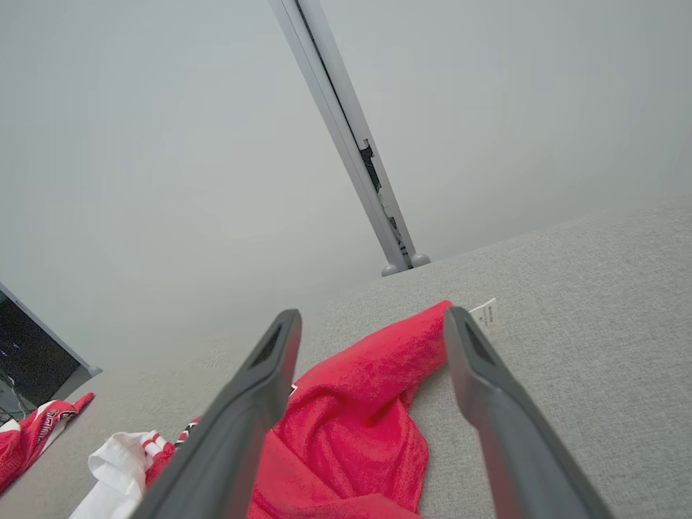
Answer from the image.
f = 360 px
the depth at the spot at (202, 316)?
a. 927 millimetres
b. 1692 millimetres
a
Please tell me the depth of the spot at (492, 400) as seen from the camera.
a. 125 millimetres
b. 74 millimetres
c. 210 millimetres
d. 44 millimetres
b
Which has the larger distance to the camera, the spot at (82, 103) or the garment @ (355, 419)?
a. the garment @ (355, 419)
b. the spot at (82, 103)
b
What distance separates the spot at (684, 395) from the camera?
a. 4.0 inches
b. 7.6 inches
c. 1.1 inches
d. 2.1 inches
b
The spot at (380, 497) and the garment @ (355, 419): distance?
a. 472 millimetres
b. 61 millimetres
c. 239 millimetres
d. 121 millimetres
b
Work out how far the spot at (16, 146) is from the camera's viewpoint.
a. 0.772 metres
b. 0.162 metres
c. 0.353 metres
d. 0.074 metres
a
